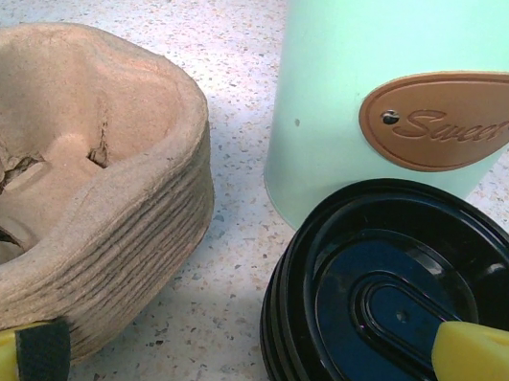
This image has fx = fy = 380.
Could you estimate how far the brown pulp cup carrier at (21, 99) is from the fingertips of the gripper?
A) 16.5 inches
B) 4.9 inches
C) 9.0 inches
B
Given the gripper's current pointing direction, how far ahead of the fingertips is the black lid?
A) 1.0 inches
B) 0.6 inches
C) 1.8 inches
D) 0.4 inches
C
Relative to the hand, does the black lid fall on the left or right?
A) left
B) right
B
